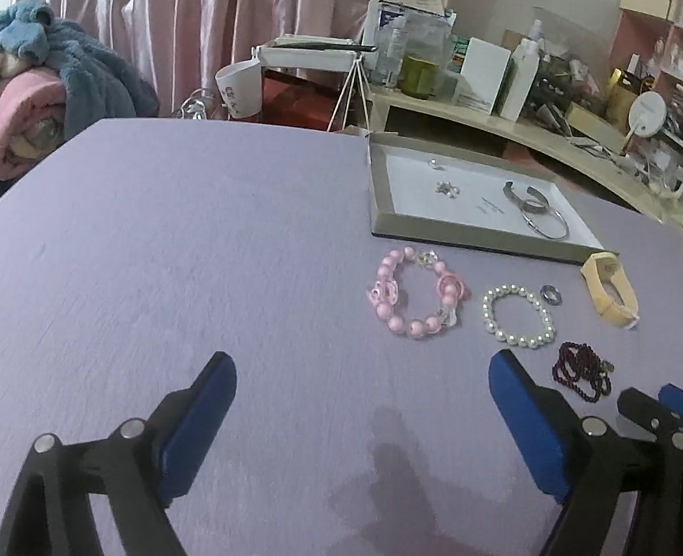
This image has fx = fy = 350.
### How far is the point at <263, 49> to the point at <302, 155> in mm?
Approximately 381 mm.

### Of the point at <302, 155> and the point at <297, 222>, which one is farther from the camera?
The point at <302, 155>.

### What's the 3D distance the point at <661, 228> to the point at <321, 505> in mm?
Approximately 758 mm.

### camera to the point at <263, 49> distance pls
In mm, please.
Approximately 595 mm.

### Which one is closer up, the point at <321, 505> or the point at <137, 187>?
The point at <321, 505>.

### How far would I have to move to get from the point at <399, 531> to the point at <137, 187> in a straight line in mm?
Approximately 380 mm.

### How far away from the viewer does the point at <399, 531> sit in mm?
Approximately 143 mm.

### How far is the point at <661, 228> from where the picture was taken in mm?
Approximately 479 mm.

